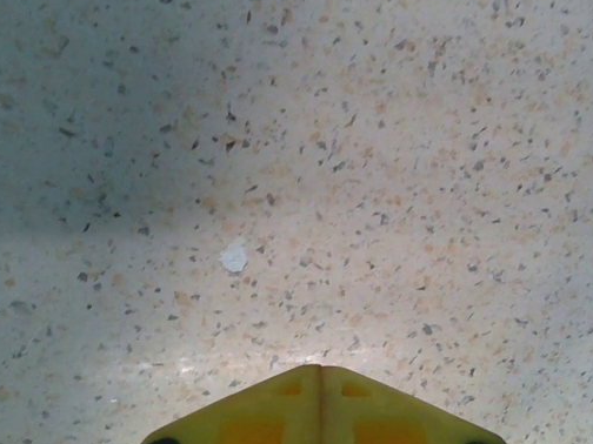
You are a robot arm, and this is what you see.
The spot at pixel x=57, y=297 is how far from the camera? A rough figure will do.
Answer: The camera is 122 mm from the spot at pixel x=57, y=297.
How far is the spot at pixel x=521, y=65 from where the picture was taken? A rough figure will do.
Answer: That's 141 mm.
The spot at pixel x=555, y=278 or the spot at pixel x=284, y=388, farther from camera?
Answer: My answer is the spot at pixel x=555, y=278.
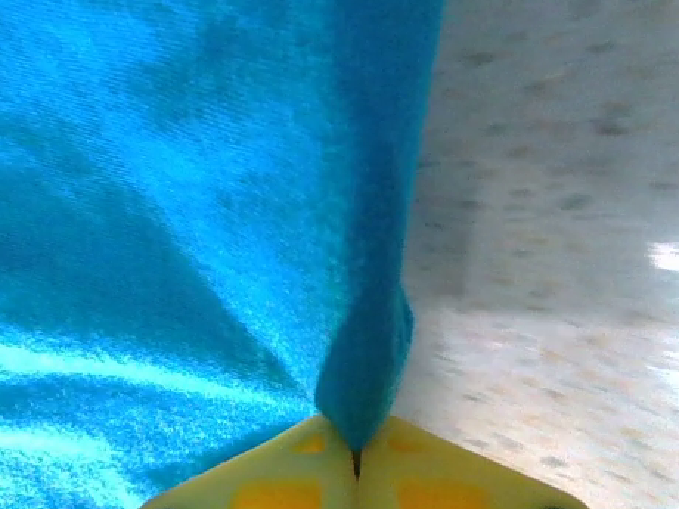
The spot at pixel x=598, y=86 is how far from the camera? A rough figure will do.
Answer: The camera is 80 mm from the spot at pixel x=598, y=86.
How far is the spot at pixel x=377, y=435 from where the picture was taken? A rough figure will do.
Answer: That's 83 mm.
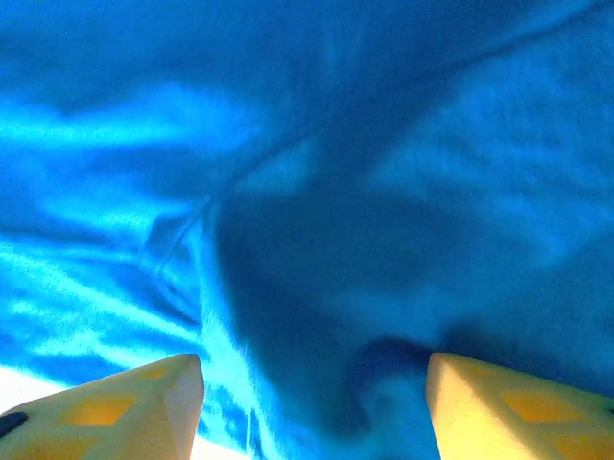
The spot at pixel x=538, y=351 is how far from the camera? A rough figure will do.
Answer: The camera is 86 mm from the spot at pixel x=538, y=351.
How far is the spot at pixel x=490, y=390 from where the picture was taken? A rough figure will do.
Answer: That's 70 mm.
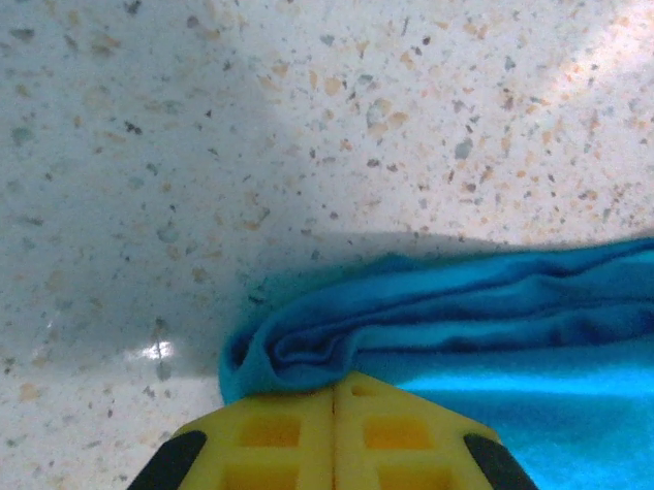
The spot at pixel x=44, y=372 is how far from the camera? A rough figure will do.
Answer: The camera is 84 mm from the spot at pixel x=44, y=372.
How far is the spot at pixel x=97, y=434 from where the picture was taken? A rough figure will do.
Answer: That's 93 mm.
